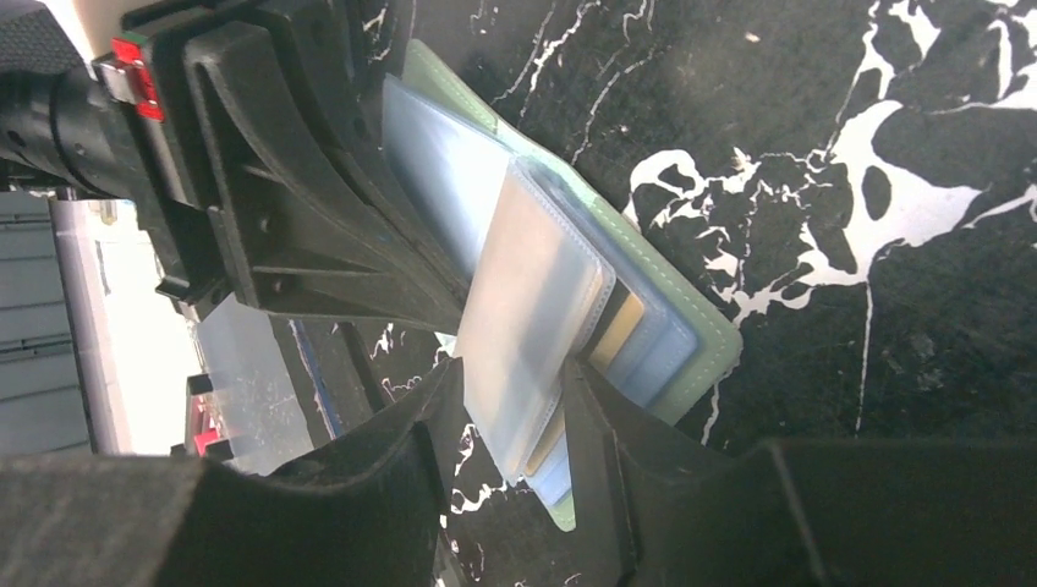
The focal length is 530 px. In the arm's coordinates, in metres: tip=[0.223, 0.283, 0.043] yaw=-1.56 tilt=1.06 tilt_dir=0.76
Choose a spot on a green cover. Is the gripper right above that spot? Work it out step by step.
Green cover: pixel (429, 76)
Spot straight below the gripper: (539, 359)
Offset right in the picture ≈ -0.075 m
Offset up in the picture ≈ 0.094 m
Picture right, in the arm's axes = (cos(yaw), sin(yaw)) = (cos(-1.56), sin(-1.56)) = (0.011, -1.000)
Picture up, in the arm's axes = (-sin(yaw), cos(yaw)) = (1.000, 0.011)
Move = offset right * picture right + offset up * picture up = -0.075 * (0.011, -1.000) + 0.094 * (1.000, 0.011) = (0.093, 0.076) m
Goal = tip + move = (0.223, 0.283) + (0.093, 0.076) = (0.316, 0.359) m
Distance to move = sqrt(0.093^2 + 0.076^2) = 0.120 m
Lined up (within 0.02 m)? 0.120 >= 0.02, so no
